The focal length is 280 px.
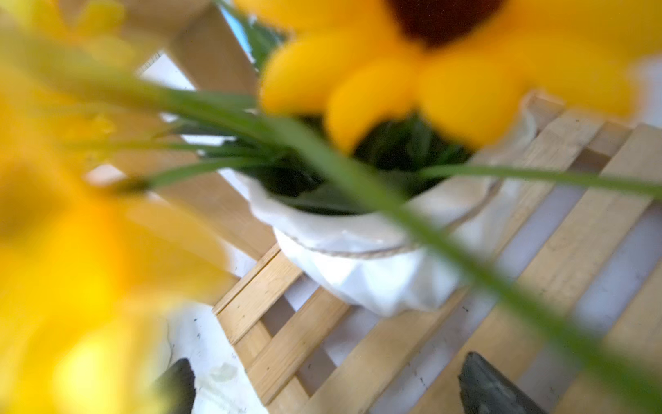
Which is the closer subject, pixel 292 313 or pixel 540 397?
pixel 540 397

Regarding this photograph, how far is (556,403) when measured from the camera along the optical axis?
0.103 metres

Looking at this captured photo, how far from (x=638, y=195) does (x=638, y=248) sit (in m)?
0.022

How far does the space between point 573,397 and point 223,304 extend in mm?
162

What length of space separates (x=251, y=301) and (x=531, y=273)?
0.455 feet

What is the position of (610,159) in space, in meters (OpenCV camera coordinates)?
(0.133, -0.021, 0.135)

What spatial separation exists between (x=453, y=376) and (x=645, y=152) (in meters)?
0.129

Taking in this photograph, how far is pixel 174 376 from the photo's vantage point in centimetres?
8.3

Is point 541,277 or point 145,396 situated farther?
point 541,277

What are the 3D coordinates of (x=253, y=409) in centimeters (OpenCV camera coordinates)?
(-4.2, 10.2, 14.4)

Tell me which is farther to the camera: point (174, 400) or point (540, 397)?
point (540, 397)

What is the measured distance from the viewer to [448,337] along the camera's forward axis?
126 millimetres

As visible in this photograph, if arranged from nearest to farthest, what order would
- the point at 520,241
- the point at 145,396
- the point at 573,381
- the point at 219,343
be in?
the point at 145,396, the point at 573,381, the point at 520,241, the point at 219,343

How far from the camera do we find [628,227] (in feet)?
0.386

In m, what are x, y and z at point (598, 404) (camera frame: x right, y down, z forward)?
(0.095, 0.066, 0.099)

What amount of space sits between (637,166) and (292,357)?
0.180 m

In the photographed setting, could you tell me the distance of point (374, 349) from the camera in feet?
0.419

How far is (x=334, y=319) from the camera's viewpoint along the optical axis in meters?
0.139

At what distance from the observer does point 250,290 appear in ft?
0.518

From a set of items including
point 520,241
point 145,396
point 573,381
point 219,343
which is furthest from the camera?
point 219,343

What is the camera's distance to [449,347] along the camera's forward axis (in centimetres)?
12.3

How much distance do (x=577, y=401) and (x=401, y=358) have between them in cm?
6.2

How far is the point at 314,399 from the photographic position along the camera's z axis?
12.1 centimetres
